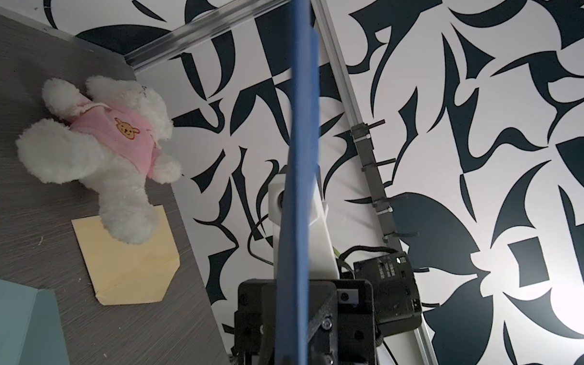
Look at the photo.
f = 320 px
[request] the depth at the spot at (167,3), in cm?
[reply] 66.0
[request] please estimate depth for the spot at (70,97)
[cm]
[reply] 48.0
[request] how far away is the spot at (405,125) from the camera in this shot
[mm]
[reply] 715
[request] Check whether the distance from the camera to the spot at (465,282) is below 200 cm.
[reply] Yes.
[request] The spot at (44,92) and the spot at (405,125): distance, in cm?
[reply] 65.5
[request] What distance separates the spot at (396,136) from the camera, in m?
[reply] 0.720
